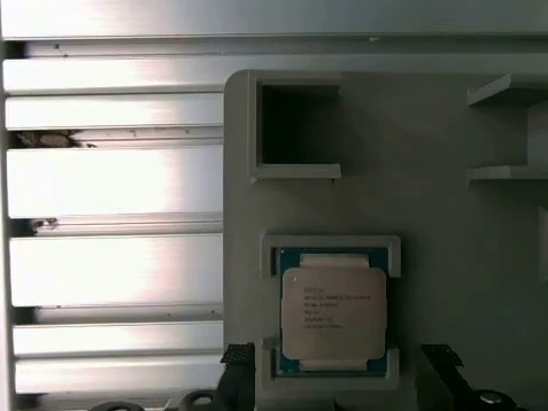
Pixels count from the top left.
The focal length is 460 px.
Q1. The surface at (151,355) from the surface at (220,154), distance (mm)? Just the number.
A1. 97

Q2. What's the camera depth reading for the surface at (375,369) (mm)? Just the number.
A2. 190

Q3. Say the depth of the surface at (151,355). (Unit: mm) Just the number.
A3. 214

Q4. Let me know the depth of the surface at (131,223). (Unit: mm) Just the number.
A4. 211

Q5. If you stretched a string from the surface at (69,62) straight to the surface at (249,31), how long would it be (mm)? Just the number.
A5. 82

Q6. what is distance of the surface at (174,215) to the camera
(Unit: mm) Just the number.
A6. 209

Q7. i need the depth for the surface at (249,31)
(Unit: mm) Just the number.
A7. 200

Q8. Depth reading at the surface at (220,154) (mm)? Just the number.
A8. 205

